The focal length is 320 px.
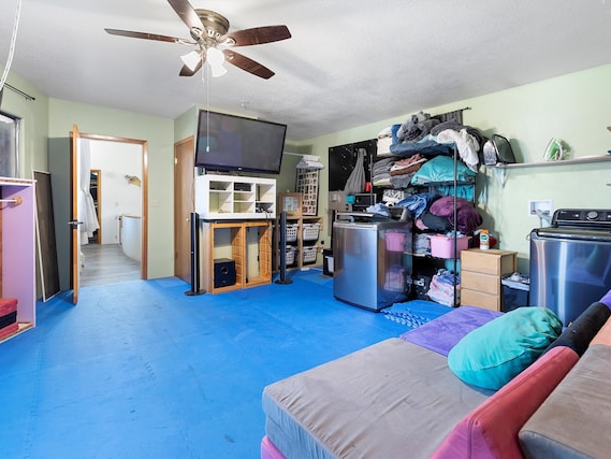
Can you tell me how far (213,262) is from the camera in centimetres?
424

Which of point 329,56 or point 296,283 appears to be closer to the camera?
point 329,56

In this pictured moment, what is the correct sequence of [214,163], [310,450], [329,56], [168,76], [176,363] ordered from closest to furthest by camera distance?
[310,450], [176,363], [329,56], [168,76], [214,163]

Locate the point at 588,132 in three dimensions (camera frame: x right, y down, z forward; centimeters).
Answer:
(271, -92, 295)

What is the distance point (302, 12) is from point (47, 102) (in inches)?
151

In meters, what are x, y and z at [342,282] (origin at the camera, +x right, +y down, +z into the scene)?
(0.45, 0.64, 3.83)

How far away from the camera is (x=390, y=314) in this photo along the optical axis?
11.0ft

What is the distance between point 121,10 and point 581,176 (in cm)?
418

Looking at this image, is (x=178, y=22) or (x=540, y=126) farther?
(x=540, y=126)

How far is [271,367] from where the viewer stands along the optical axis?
2.26m

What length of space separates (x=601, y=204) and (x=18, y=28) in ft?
17.0

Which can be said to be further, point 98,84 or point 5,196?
point 98,84

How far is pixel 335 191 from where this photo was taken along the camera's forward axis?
5648mm

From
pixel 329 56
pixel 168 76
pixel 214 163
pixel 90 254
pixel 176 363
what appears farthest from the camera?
pixel 90 254

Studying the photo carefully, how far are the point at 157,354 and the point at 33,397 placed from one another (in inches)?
28.5

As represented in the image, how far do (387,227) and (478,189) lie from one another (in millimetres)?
1308

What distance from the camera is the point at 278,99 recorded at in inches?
159

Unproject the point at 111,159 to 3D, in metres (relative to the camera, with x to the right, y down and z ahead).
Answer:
(-5.46, -1.96, 9.06)

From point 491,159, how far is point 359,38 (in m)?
1.92

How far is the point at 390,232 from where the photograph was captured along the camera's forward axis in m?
3.59

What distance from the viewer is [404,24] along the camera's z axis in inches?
92.1

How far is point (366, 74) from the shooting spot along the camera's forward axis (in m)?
3.24

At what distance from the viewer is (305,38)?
2566mm
